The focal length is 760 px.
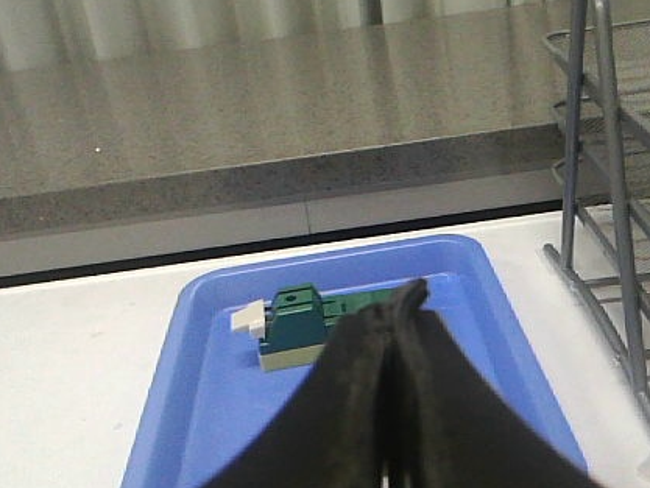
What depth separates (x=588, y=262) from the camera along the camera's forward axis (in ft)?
2.095

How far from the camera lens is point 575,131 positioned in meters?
0.543

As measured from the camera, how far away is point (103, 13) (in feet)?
4.034

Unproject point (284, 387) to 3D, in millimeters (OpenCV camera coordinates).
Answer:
(-29, 103, 567)

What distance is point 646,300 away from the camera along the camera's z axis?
46.2cm

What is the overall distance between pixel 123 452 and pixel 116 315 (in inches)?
7.47

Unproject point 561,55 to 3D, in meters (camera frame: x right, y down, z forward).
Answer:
(0.183, -0.145, 0.571)

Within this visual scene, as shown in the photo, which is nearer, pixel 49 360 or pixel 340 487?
pixel 340 487

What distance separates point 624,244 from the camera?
457 millimetres

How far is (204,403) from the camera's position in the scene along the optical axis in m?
0.570

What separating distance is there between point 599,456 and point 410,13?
3.046 feet

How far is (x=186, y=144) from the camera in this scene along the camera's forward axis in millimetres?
819

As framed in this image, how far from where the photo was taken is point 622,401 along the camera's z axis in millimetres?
497

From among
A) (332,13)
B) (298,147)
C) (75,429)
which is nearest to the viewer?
(75,429)

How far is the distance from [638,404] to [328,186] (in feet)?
1.186

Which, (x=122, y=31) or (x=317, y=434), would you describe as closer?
(x=317, y=434)

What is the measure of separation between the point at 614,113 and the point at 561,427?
0.186 meters

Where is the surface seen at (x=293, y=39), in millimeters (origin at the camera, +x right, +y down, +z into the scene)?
(-51, -331, 1225)

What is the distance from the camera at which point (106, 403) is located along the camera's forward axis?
1.955 ft

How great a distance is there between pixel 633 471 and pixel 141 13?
42.22 inches

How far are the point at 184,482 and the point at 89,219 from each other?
13.59 inches

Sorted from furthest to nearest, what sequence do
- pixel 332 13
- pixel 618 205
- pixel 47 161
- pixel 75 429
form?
pixel 332 13
pixel 47 161
pixel 75 429
pixel 618 205

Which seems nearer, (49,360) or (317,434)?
(317,434)
